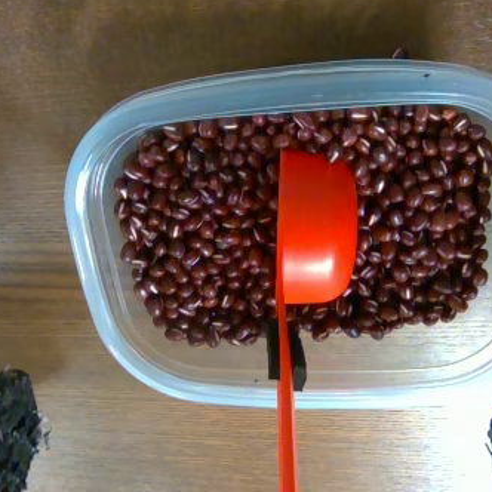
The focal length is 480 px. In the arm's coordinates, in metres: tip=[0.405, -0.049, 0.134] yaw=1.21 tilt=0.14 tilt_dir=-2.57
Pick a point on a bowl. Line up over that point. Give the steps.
Bowl: pixel (409, 371)
Where the gripper would land: (296, 251)
Gap right in the picture ≈ 0.042 m
Gap up in the picture ≈ -0.047 m
Picture right, in the arm's axes = (cos(yaw), sin(yaw)) = (cos(1.21), sin(1.21)) = (0.353, 0.936)
Picture up, in the arm's axes = (-sin(yaw), cos(yaw)) = (-0.936, 0.353)
Move = gap right × picture right + gap up × picture up = 0.042 × (0.353, 0.936) + (-0.047) × (-0.936, 0.353) = (0.059, 0.023) m
New position = tip + move = (0.405, -0.049) + (0.059, 0.023) = (0.464, -0.026) m
Length of the move = √(0.059² + 0.023²) = 0.063 m
Lined up before moving (within 0.02 m)? 0.063 ≥ 0.02, so no
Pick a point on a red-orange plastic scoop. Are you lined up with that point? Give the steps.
Red-orange plastic scoop: pixel (316, 233)
Where the gripper would land: (296, 251)
Gap right in the picture ≈ 0.006 m
Gap up in the picture ≈ 0.006 m
Picture right, in the arm's axes = (cos(yaw), sin(yaw)) = (cos(1.21), sin(1.21)) = (0.353, 0.936)
Picture up, in the arm's axes = (-sin(yaw), cos(yaw)) = (-0.936, 0.353)
Move = gap right × picture right + gap up × picture up = 0.006 × (0.353, 0.936) + 0.006 × (-0.936, 0.353) = (-0.003, 0.008) m
New position = tip + move = (0.405, -0.049) + (-0.003, 0.008) = (0.402, -0.041) m
Length of the move = √((-0.003)² + 0.008²) = 0.009 m
Lined up (within 0.02 m)? 0.009 < 0.02, so yes
